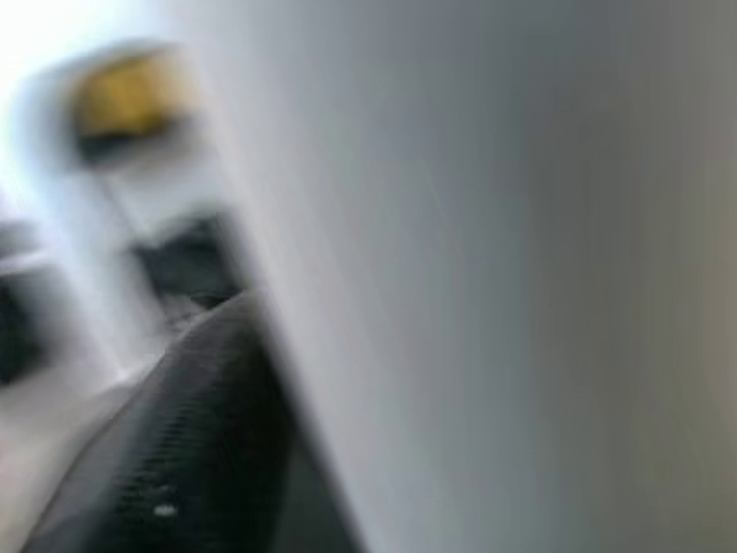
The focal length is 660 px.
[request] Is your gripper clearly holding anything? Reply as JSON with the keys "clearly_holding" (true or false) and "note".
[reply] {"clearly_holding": false, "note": "The view is too blurry and blocked to make out a held object."}
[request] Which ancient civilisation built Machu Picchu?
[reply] Machu Picchu was built by the Inca.
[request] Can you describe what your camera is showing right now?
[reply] It is a very blurry close-up in which a plain grey surface fills most of the view, with a dark, textured, rounded object at the lower left and indistinct yellow, black and white shapes behind it.
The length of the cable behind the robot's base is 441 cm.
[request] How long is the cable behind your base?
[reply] The cable behind my base is 441 cm long.
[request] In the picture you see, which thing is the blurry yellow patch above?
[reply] The blurry yellow patch is above a dark, blurry shape on the left side of the view.
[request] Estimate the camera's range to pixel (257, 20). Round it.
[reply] 0.05 metres.
